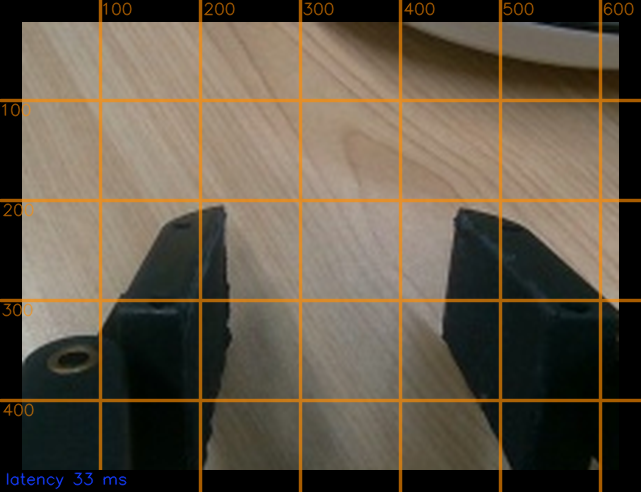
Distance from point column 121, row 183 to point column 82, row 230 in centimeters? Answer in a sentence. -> Point column 82, row 230 and point column 121, row 183 sit about 1.4 centimeters from each other.
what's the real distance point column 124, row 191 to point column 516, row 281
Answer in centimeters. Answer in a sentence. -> Measured in 3D, the distance from point column 124, row 191 to point column 516, row 281 is 8.4 centimeters.
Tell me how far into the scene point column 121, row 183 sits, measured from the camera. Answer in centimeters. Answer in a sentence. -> From the lens, point column 121, row 183 is about 12.8 centimeters away.
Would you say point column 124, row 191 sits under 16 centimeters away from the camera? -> yes
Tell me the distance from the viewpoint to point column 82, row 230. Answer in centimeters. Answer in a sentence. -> Point column 82, row 230 lies at roughly 12.1 centimeters from the camera.
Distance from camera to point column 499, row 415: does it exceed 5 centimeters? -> yes
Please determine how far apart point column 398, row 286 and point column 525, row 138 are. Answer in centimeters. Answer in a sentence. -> The Euclidean distance from point column 398, row 286 to point column 525, row 138 measures 5.0 centimeters.
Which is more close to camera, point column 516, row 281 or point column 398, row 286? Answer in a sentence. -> Of point column 516, row 281 and point column 398, row 286, the one in front from the camera's view is point column 516, row 281.
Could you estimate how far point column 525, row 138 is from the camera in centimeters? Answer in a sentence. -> The distance between the camera and point column 525, row 138 comes out to 14.2 centimeters.
